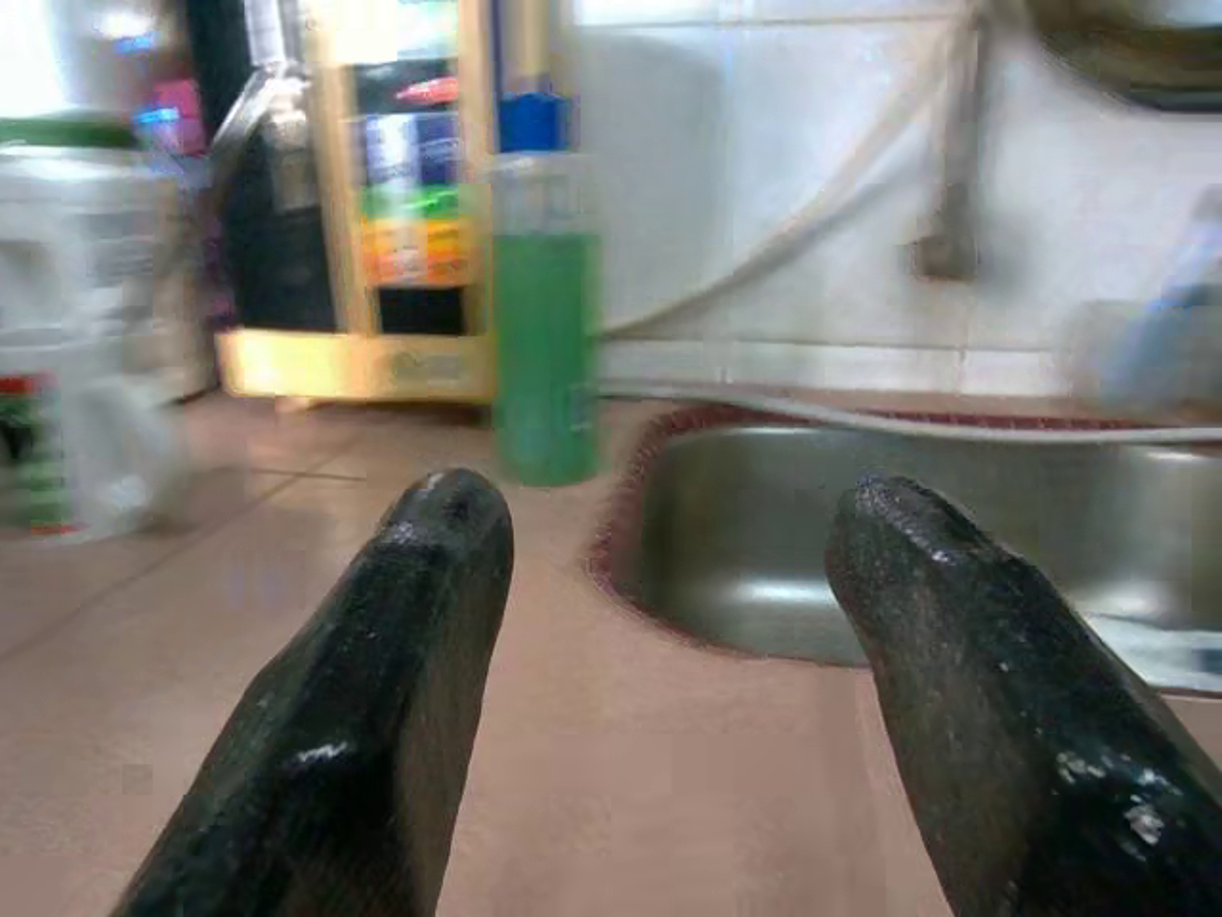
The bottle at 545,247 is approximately 0.051 m in width.
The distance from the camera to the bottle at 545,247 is 0.378 m.
